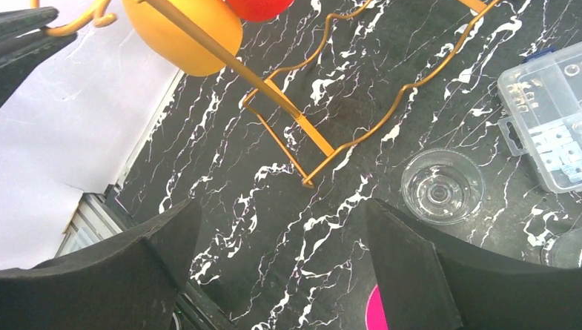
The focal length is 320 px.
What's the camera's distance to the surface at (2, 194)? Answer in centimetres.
51.3
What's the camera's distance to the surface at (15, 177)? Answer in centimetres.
51.5
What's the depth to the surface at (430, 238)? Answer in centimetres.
9.3
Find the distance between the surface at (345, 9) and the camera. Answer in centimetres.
47.4
